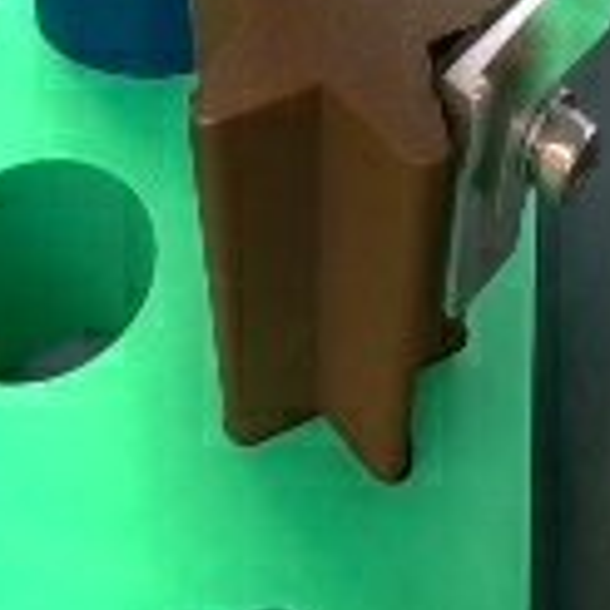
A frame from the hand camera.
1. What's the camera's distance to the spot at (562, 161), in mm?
112 millimetres.
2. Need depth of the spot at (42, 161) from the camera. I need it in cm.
19.8 centimetres.
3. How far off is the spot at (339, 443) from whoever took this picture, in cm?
15.5 centimetres.
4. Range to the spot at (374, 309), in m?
0.129 metres.
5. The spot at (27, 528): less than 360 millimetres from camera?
Yes.
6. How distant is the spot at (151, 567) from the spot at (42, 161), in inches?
3.7 inches.
